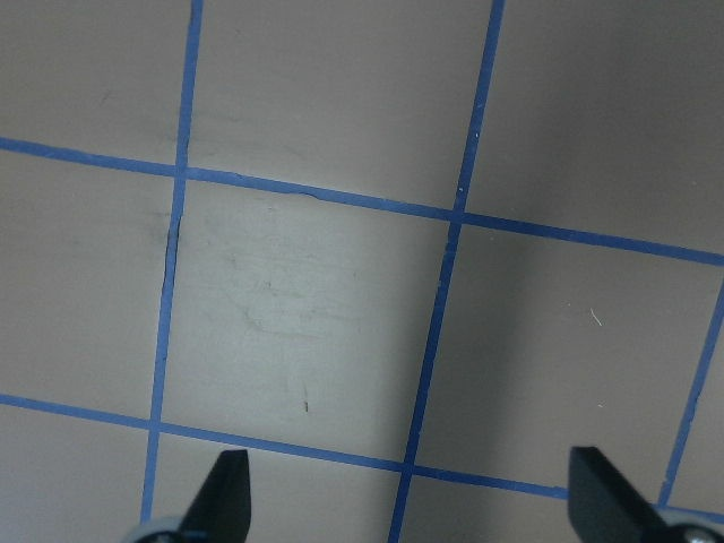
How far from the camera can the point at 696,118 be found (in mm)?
429

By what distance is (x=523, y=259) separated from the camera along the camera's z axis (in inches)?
17.87

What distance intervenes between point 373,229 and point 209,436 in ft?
0.816

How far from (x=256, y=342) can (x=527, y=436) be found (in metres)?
0.264

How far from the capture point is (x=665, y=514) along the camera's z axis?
0.490 metres

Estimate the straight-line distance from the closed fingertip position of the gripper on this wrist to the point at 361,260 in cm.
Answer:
30.6

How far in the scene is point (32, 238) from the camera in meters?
0.464

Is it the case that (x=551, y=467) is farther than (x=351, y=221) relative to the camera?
Yes

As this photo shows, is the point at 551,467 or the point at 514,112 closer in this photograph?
the point at 514,112

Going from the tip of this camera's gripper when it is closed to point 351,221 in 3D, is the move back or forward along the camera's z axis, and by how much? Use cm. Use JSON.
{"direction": "forward", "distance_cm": 29.2}

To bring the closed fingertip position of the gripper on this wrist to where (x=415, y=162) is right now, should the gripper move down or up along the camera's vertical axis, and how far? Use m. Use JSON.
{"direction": "up", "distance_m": 0.150}

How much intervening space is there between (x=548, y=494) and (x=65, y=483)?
463 mm

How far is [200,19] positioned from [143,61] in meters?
0.060

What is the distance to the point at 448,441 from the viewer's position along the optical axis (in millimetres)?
485

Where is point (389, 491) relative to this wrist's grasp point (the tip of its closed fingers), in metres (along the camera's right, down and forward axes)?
(0.010, 0.151, 0.335)

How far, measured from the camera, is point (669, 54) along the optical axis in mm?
421

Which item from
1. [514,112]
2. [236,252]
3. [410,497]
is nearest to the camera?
[514,112]

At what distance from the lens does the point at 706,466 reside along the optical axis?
482 millimetres

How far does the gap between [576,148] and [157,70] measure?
35.5 centimetres

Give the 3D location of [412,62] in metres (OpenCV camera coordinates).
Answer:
(0.037, -0.170, 0.429)

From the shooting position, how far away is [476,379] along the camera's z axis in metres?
0.474

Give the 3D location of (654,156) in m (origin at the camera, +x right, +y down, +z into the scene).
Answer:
(0.240, -0.095, 0.436)

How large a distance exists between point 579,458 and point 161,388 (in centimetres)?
43.0

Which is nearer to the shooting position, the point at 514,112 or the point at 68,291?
the point at 514,112

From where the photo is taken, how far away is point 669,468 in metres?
0.483

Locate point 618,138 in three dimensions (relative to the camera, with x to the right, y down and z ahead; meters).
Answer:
(0.209, -0.110, 0.434)

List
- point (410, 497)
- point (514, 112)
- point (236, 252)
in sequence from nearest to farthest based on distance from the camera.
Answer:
point (514, 112) < point (236, 252) < point (410, 497)
